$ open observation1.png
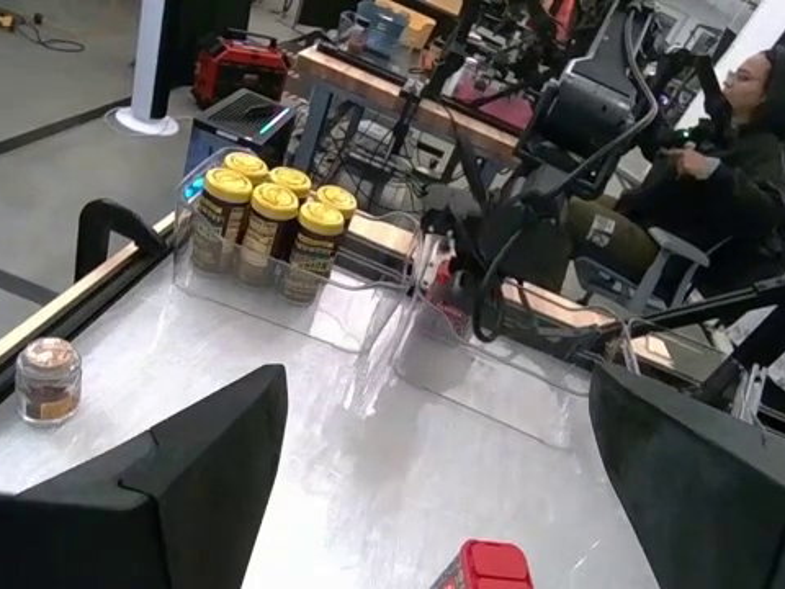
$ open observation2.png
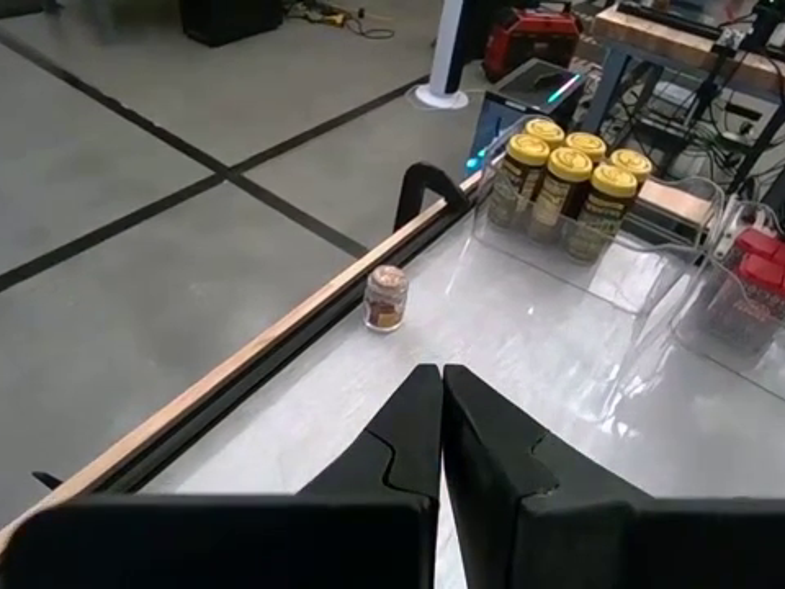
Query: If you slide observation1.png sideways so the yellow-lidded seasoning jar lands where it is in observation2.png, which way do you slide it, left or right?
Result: right
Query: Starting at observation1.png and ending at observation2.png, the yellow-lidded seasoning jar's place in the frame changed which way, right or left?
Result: right
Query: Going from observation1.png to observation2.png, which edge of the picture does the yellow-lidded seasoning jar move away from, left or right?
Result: left
